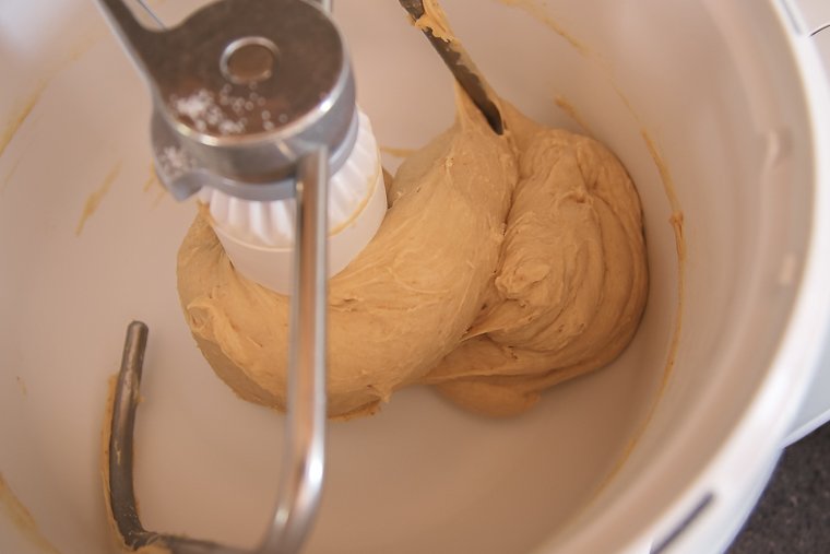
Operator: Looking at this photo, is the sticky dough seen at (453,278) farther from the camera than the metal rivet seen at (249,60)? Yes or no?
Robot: Yes
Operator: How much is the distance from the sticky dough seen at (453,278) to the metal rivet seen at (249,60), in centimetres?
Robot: 15 cm
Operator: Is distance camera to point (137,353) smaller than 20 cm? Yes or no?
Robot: No
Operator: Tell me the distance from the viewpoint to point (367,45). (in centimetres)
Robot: 58 cm
